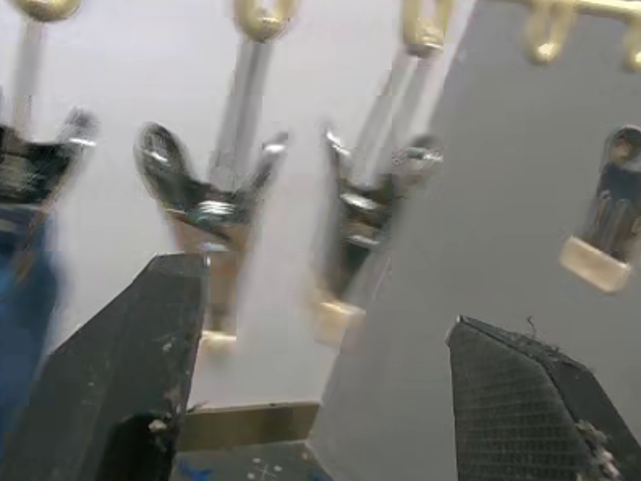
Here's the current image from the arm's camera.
Q: I'd like the distance from the camera to point [454, 363]. Reply in plain English.
A: Estimated at 10.2 cm.
Q: Nearer to camera: point [567, 420], or point [432, 26]? Reply in plain English.
A: The nearer one is point [567, 420].
Q: How far from the camera would you say point [31, 465] is? Reply in plain English.
A: Estimated at 6.0 cm.
Q: Estimate how far from the lens point [122, 405] is. Reply in plain English.
A: Maybe 6.3 cm.
Q: Camera-to-point [630, 470] range? Reply in plain English.
A: It's 6.8 cm away.
Q: Between point [454, 363] and point [73, 441], what's the distance? Reply in plain English.
A: Looks like 6.2 cm.
